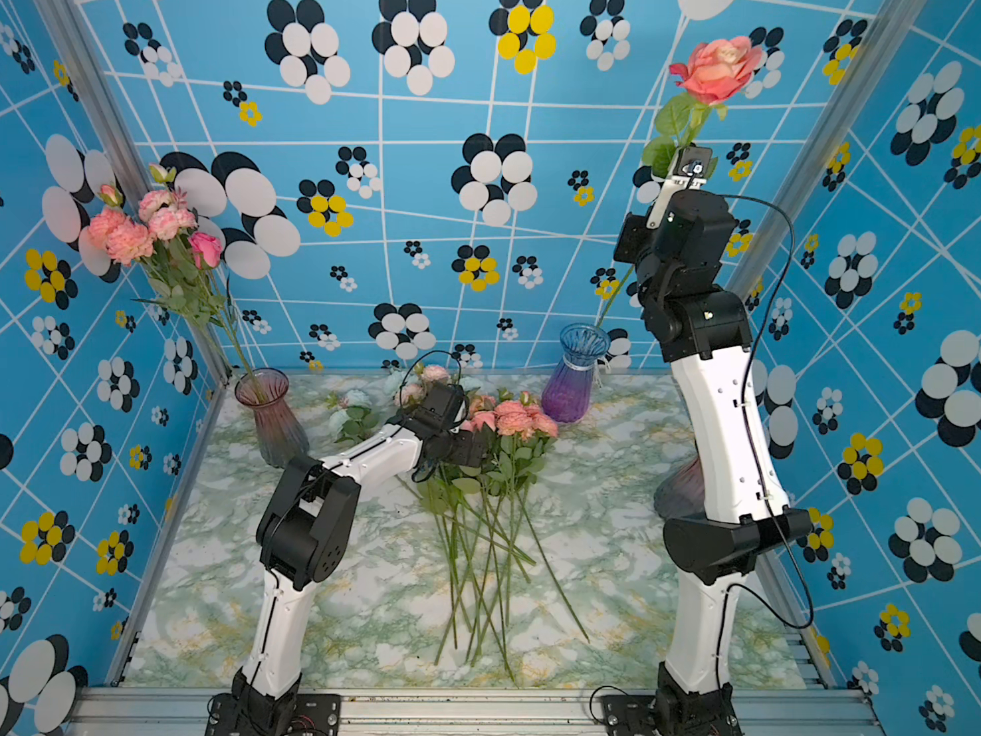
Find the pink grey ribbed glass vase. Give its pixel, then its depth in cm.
(284, 444), 99.2 cm
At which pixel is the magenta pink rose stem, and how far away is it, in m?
(205, 248), 0.798 m
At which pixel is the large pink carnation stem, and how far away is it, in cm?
(119, 238), 74.5 cm
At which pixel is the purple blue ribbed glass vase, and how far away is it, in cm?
(567, 389), 119.1 cm
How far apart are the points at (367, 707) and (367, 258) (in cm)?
83.2
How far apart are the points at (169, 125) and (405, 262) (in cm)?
47.5
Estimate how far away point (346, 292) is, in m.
1.10
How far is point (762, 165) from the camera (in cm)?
87.7
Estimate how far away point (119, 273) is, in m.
0.87
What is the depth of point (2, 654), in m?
0.65
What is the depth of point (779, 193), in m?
0.91
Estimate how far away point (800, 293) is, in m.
0.91
